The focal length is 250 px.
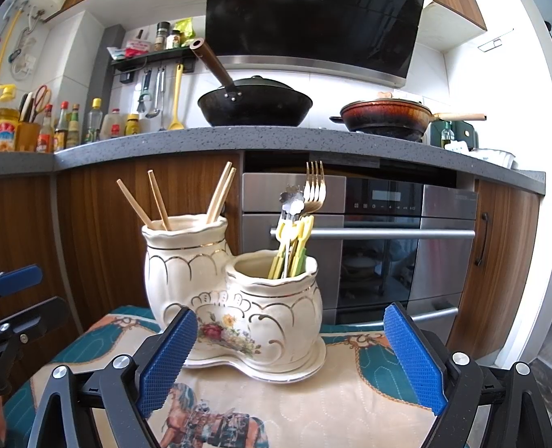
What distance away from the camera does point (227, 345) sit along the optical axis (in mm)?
209

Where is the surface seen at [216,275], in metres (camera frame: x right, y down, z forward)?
(-0.051, 0.043, 0.206)

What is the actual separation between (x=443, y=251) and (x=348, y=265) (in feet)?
0.85

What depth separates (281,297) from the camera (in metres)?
0.18

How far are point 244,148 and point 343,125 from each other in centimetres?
73.8

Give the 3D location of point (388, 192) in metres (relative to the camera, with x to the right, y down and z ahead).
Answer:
(0.233, -0.068, 0.483)

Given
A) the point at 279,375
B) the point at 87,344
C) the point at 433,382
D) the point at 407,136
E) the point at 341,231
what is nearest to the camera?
the point at 433,382

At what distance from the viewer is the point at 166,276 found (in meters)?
0.19

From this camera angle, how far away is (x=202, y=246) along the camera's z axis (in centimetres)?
20.3

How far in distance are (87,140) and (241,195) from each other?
0.69 m

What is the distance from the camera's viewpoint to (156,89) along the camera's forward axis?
863 mm

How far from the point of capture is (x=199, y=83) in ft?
3.03

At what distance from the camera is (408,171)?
0.55 meters

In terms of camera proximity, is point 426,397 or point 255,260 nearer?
point 426,397

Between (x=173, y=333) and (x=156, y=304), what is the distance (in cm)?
13.6

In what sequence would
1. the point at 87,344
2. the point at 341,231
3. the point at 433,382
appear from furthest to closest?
1. the point at 341,231
2. the point at 87,344
3. the point at 433,382

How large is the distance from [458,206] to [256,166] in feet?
1.61

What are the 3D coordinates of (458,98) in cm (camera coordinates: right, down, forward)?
(92.4, -67.9, 92.0)

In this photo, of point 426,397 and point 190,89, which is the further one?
point 190,89

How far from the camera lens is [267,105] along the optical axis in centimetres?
62.3

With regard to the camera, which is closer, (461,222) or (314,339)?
(314,339)

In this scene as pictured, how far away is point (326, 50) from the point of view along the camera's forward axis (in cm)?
84.7

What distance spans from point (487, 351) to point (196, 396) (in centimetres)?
104.5
